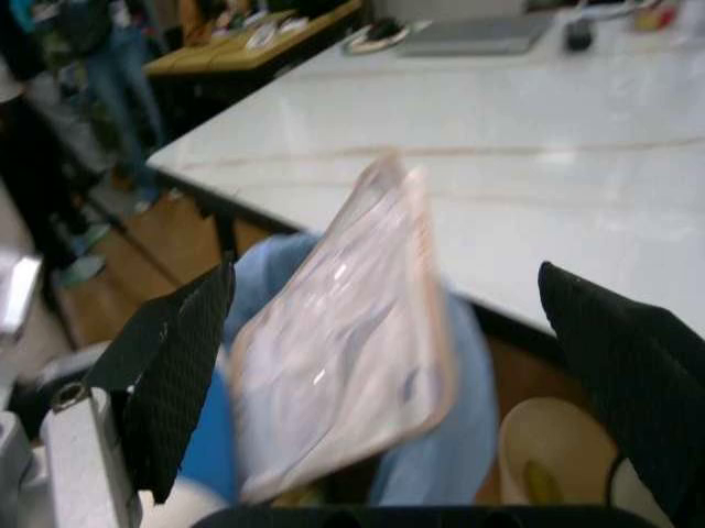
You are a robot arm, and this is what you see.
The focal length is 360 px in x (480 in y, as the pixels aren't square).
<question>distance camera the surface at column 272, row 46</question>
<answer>It's 58.6 in away.</answer>
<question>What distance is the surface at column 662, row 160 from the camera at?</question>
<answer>It's 15.1 in away.</answer>
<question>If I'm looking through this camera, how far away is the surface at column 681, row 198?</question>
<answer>I'd estimate 13.3 in.</answer>
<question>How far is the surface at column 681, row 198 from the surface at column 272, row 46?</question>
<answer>My estimate is 57.6 in.</answer>
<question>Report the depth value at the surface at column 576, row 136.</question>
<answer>About 17.8 in from the camera.</answer>
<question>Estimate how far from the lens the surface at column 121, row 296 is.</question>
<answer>About 74.2 in from the camera.</answer>
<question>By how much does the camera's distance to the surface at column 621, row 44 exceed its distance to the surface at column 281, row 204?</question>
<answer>by 3.9 in</answer>
